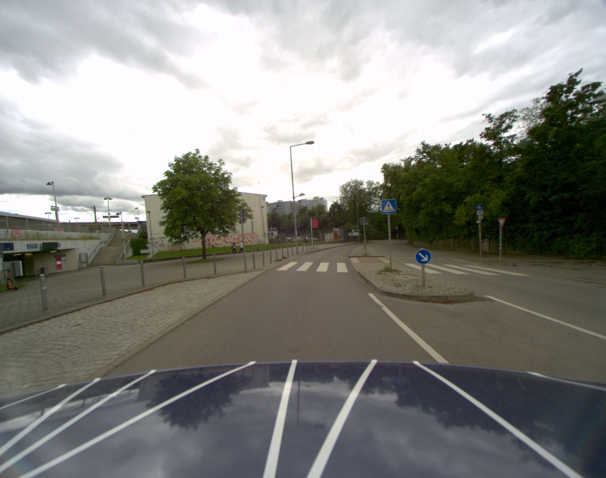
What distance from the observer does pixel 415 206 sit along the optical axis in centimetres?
2668

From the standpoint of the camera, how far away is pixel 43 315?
17.1 feet

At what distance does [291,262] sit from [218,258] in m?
13.3

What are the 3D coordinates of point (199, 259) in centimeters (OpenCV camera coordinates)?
(-1169, 236, 2600)

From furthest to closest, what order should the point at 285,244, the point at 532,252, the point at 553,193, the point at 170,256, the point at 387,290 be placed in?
the point at 285,244 → the point at 170,256 → the point at 532,252 → the point at 553,193 → the point at 387,290

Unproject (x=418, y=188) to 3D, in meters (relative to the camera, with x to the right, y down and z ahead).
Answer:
(12.18, -5.30, 25.58)

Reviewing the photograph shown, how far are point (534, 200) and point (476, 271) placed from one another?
255 inches

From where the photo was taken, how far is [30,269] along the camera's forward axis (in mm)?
23265

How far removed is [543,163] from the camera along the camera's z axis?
13.6 m

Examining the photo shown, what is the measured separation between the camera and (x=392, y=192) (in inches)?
1684

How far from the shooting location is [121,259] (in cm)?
2916

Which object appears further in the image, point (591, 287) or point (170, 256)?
point (170, 256)

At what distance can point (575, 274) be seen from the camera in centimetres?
994

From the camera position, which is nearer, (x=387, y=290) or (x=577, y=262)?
(x=387, y=290)

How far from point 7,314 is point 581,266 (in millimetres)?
21918

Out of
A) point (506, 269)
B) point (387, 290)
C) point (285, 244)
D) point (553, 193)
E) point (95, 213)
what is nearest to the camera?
point (387, 290)

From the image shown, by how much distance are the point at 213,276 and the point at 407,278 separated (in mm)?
8419

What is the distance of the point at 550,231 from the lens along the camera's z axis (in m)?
14.4

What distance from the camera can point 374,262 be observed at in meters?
16.0

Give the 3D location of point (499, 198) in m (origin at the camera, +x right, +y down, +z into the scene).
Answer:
(12.80, -2.66, 15.97)

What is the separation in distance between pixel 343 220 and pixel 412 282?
210 ft

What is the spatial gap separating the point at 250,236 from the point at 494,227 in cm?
3213

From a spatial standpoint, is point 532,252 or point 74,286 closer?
point 74,286
